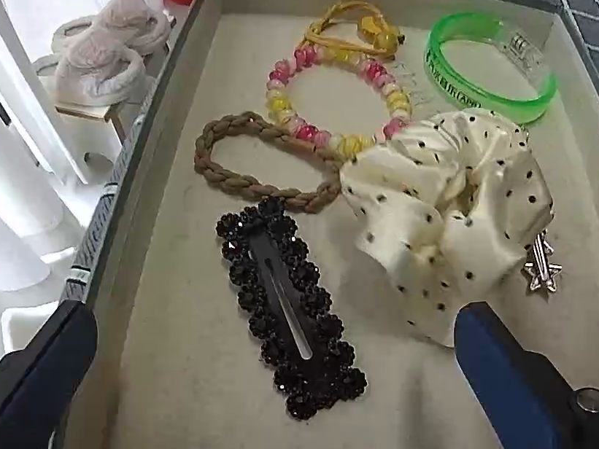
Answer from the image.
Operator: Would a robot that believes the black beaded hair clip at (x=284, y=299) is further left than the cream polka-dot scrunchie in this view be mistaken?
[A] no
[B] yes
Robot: A
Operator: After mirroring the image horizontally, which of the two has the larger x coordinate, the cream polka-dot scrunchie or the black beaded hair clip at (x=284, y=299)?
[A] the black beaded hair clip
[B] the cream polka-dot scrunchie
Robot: A
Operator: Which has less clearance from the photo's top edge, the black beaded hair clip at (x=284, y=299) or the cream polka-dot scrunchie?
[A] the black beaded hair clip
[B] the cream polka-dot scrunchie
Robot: B
